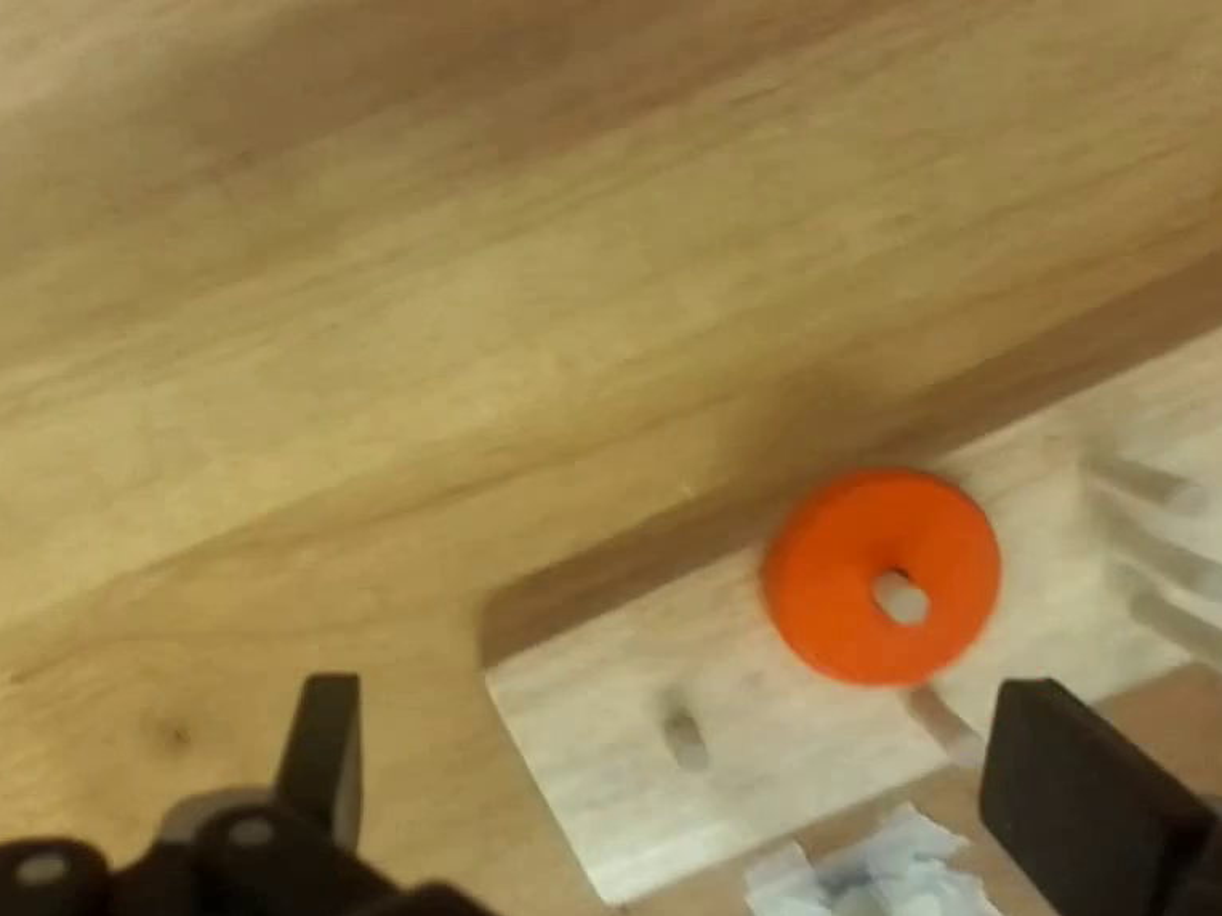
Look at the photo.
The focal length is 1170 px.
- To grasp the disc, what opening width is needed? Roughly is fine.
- About 4 cm.
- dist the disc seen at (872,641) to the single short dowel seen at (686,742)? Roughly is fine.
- Straight line: 4 cm.
